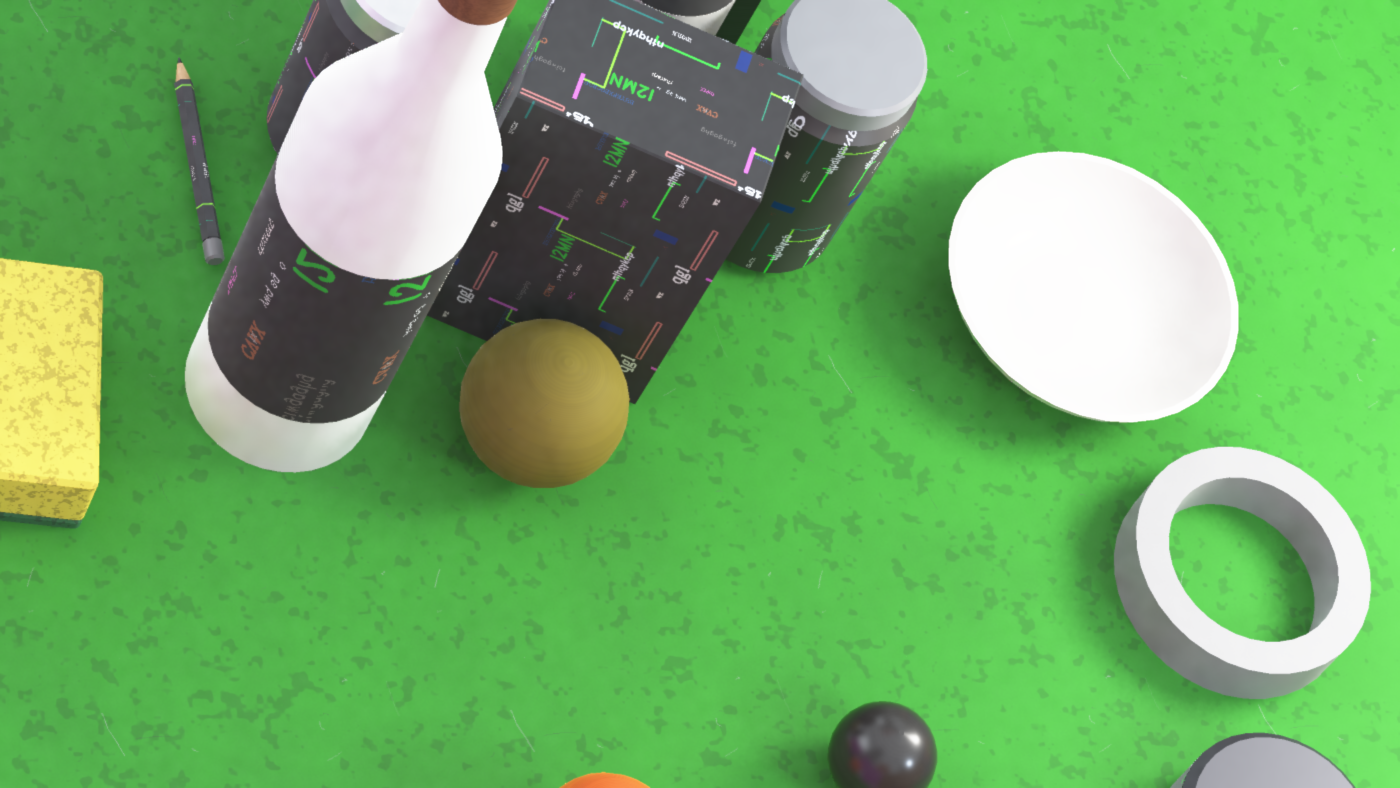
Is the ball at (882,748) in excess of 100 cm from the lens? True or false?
true
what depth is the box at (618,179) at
approximately 179 cm
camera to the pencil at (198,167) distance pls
approximately 189 cm
